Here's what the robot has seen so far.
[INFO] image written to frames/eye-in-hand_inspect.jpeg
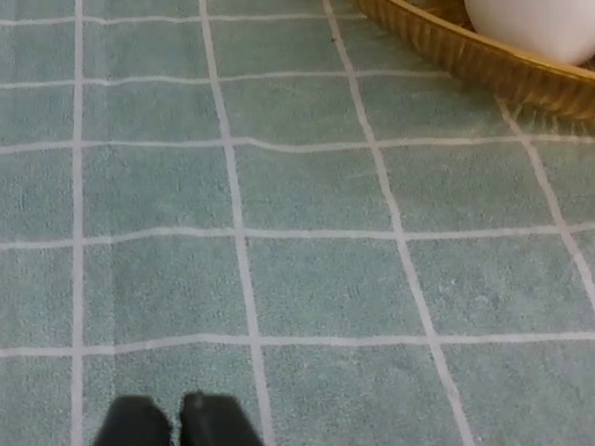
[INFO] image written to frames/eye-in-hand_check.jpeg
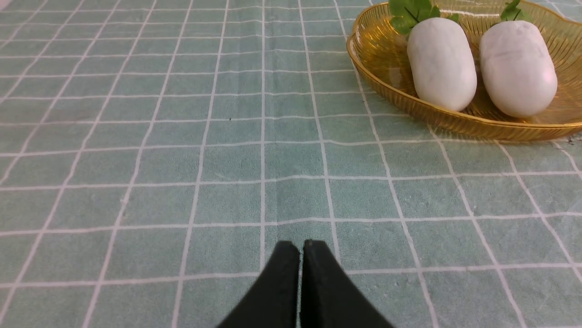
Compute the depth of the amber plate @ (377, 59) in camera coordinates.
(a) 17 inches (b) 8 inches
a
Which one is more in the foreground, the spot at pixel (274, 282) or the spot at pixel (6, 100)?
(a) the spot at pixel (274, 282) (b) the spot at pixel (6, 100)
a
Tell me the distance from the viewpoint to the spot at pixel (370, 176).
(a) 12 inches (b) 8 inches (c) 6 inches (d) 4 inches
a
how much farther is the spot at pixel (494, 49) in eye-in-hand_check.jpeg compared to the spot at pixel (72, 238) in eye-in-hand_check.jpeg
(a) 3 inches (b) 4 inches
b
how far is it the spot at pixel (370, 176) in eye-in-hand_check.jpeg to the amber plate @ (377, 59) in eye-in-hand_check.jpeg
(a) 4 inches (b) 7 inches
b
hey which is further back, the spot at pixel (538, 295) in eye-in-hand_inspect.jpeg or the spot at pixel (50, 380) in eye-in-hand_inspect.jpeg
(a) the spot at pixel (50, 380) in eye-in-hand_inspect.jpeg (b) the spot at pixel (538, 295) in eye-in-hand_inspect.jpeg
b
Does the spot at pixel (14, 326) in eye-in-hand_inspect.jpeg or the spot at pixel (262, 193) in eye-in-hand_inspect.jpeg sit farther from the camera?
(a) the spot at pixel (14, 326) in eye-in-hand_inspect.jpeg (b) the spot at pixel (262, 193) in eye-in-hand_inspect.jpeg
b
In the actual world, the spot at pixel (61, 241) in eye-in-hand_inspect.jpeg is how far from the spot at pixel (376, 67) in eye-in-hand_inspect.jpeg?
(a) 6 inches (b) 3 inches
a
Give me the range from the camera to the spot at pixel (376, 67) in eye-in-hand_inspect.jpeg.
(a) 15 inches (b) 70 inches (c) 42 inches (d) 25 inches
a
